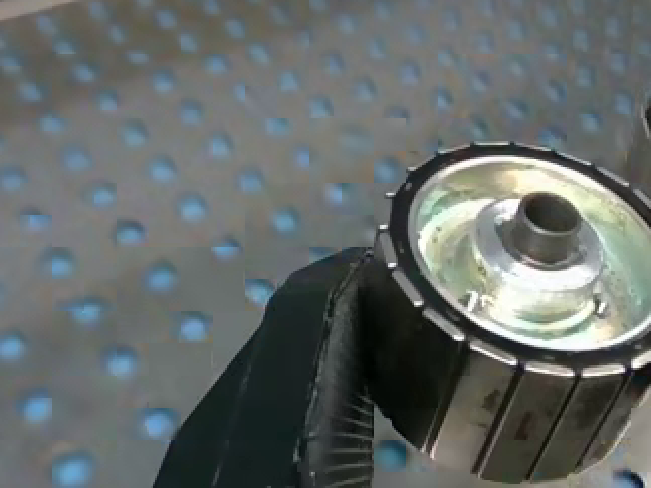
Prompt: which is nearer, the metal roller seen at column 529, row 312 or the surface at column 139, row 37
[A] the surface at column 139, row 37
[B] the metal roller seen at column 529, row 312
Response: B

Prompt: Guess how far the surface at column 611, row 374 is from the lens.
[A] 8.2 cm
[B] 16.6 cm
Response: A

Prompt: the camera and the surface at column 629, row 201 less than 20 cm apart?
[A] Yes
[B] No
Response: A

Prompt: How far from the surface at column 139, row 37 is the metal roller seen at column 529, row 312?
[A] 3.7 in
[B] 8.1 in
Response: B

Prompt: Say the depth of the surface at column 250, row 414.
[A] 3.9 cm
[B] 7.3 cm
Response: B

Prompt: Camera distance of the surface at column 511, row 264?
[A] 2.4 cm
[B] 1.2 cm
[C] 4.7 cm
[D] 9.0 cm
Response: D

